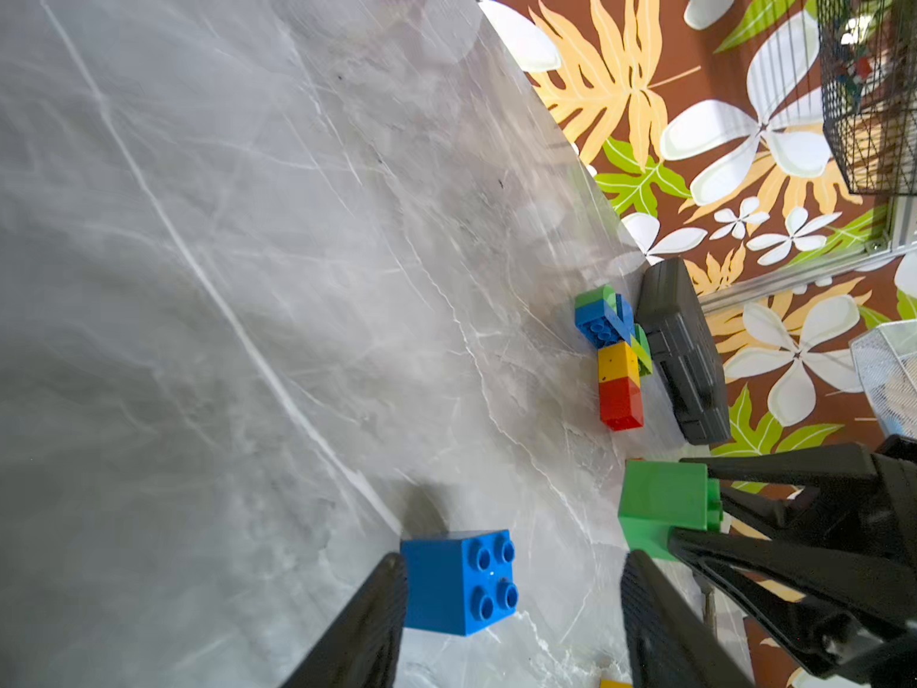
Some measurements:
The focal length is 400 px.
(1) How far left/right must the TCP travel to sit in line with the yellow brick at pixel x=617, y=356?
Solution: right by 10.7 centimeters
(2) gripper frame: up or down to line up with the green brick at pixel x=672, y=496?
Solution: down
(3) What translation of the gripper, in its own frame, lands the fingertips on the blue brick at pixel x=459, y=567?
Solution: left by 2.1 centimeters, down by 5.3 centimeters, forward by 4.1 centimeters
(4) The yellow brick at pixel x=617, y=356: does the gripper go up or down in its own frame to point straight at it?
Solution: down
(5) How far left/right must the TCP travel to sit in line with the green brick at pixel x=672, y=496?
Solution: right by 7.3 centimeters
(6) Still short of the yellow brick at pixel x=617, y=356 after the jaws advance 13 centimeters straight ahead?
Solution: yes
